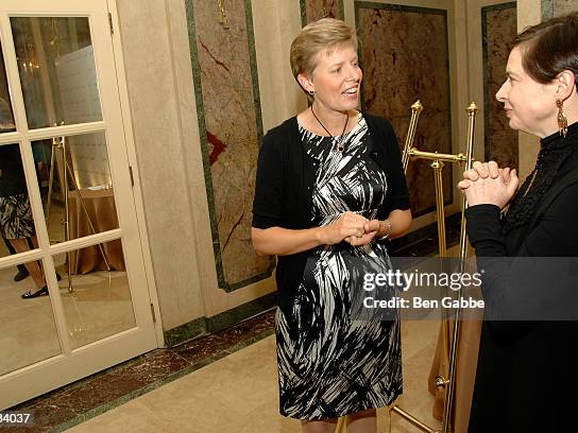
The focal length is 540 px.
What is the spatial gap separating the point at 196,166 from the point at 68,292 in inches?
41.3

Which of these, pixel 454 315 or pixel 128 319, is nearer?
pixel 454 315

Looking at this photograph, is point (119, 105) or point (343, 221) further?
point (119, 105)

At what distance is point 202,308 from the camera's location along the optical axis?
358cm

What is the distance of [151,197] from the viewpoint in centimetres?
327

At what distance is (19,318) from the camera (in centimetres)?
292

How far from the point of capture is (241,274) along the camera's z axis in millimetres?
3764

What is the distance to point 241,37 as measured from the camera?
354 cm

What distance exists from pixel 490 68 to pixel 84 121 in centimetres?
420

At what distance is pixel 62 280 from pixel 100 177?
2.01 ft

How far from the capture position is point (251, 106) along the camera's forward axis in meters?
3.67

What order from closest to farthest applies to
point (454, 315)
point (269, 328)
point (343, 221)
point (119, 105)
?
point (343, 221) → point (454, 315) → point (119, 105) → point (269, 328)

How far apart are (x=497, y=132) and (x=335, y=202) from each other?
4.46 metres

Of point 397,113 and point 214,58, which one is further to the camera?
point 397,113

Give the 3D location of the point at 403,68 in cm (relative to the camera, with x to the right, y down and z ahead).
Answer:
(104, -136, 497)

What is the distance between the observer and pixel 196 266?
11.5 ft

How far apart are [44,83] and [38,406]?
5.60ft

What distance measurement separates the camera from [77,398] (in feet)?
9.63

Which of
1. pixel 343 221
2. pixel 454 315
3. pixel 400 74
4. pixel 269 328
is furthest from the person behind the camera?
pixel 400 74

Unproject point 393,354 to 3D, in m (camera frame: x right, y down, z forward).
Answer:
(0.37, 0.49, 1.90)

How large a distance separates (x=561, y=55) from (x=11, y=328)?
112 inches

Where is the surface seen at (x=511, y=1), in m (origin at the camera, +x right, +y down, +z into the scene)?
(2.13, -2.06, 5.19)

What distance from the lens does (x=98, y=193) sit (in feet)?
10.2
